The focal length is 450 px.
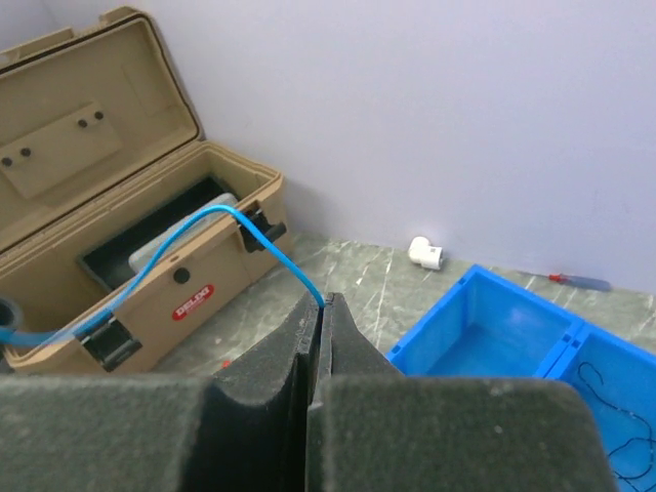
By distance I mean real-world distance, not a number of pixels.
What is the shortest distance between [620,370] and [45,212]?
2.792 feet

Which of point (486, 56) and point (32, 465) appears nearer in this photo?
point (32, 465)

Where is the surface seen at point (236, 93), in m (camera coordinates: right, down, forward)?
(-0.153, -0.255, 0.747)

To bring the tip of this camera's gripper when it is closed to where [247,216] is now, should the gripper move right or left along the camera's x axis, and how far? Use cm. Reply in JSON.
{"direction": "left", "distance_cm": 12.4}

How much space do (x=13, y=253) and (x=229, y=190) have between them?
1.163 feet

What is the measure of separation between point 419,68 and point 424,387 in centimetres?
61.0

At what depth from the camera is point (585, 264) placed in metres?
0.665

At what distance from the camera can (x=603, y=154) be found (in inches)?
21.57

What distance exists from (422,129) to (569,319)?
0.319 metres

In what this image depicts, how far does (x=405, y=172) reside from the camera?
700mm

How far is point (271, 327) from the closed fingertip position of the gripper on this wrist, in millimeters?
597

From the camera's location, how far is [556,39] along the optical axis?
48.9 centimetres

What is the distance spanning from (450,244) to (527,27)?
0.359 metres

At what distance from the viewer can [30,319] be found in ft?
2.361

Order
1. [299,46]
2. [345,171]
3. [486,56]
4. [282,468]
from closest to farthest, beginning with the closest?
[282,468], [486,56], [299,46], [345,171]

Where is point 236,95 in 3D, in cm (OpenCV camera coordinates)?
(-15.4, -25.3, 74.9)

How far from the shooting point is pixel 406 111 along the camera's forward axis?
0.629m

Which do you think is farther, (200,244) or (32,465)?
(200,244)

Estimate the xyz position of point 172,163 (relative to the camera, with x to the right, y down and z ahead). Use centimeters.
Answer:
(-28.0, -14.9, 80.9)

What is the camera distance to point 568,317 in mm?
517

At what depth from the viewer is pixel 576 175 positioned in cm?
58.1

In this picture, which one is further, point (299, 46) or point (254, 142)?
point (254, 142)

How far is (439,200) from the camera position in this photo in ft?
2.312

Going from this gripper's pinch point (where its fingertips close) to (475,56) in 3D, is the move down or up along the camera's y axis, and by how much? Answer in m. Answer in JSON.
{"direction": "up", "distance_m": 0.251}

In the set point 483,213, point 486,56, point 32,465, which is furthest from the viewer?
point 483,213

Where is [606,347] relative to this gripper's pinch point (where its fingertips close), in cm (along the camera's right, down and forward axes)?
(31.8, 9.8, 34.4)

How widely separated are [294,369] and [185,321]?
672 mm
